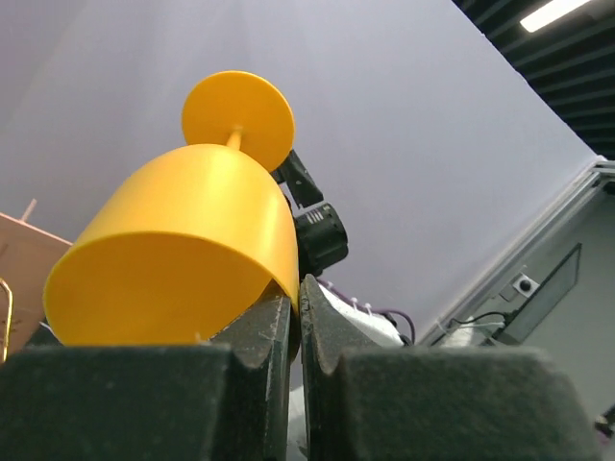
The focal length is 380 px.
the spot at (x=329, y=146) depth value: 77.7 centimetres
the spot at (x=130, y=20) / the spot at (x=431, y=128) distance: 64.3 centimetres
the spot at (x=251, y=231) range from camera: 11.9 centimetres
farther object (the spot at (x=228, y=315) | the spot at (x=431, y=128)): The spot at (x=431, y=128)
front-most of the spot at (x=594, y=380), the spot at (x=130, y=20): The spot at (x=130, y=20)
